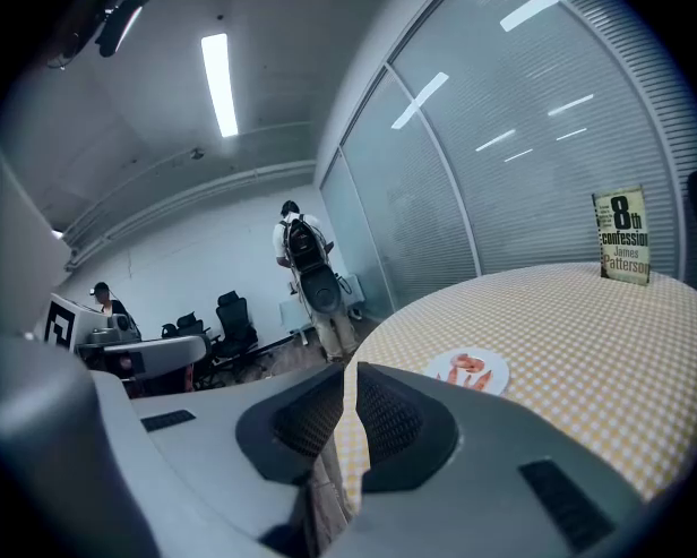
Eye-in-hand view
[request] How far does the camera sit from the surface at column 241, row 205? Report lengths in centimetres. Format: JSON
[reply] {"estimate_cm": 251.7}
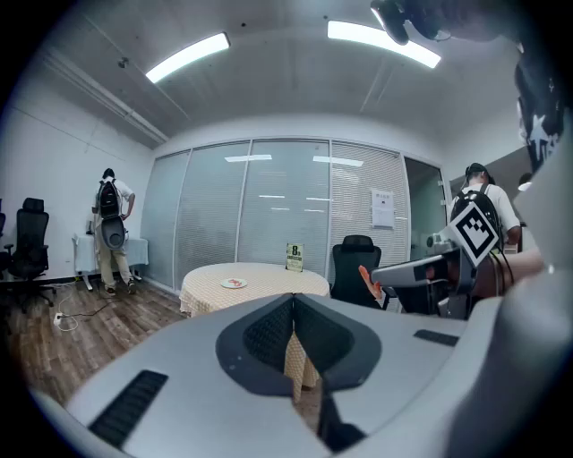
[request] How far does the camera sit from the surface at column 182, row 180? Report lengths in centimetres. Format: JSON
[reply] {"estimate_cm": 173.8}
